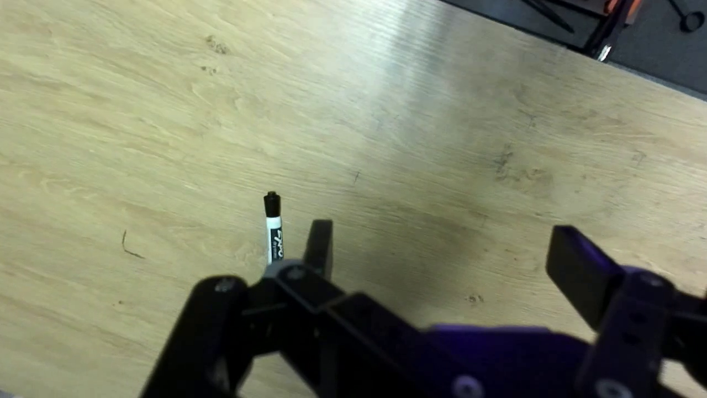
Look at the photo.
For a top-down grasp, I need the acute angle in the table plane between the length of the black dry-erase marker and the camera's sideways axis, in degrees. 88
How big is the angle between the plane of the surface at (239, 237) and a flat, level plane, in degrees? 0
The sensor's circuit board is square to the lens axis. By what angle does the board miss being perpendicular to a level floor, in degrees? 76
